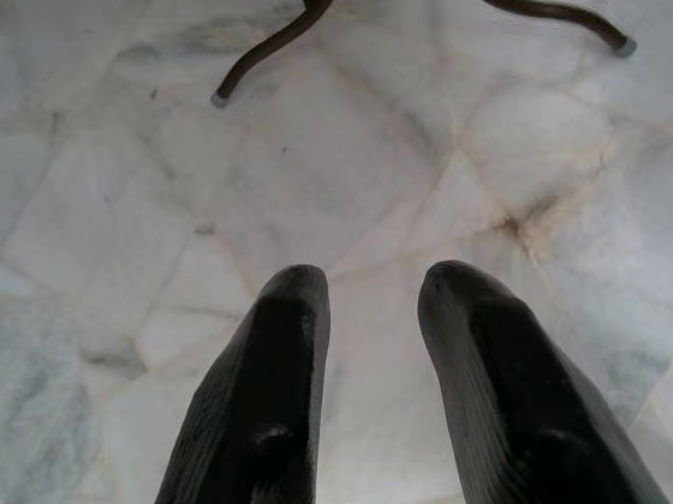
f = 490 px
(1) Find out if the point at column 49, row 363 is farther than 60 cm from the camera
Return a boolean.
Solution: True
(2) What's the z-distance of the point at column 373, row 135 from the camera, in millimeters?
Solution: 767 mm.
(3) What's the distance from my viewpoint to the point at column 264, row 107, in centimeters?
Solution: 82.2 cm.
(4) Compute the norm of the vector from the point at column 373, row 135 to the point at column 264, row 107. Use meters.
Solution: 0.195 m.
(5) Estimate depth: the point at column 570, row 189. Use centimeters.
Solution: 68.6 cm.
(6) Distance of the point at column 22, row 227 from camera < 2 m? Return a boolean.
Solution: True
